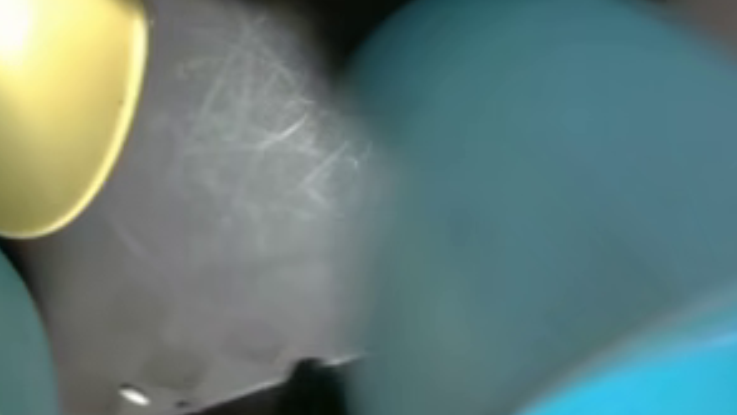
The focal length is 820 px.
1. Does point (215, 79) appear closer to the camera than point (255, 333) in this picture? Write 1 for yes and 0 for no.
1
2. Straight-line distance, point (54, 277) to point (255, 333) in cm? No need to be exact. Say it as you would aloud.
Four centimetres
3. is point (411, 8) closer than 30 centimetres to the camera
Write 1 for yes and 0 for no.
1
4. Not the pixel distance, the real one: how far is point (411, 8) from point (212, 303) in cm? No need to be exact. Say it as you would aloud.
Seven centimetres
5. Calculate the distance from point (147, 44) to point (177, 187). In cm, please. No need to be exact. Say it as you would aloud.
Three centimetres
